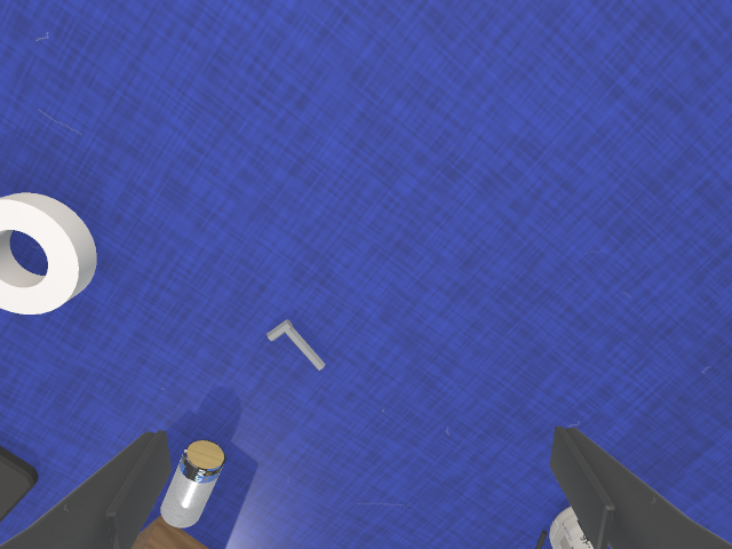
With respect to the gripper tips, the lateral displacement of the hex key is 1.5 inches left.
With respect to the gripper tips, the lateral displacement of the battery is 4.0 inches left.
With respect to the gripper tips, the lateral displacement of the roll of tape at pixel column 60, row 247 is 6.2 inches left.
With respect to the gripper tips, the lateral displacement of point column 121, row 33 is 4.6 inches left.
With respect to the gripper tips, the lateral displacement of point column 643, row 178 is 6.1 inches right.
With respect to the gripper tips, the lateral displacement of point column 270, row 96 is 1.8 inches left.
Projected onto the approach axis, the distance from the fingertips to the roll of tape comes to 5.7 inches.
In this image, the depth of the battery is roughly 11.8 inches.
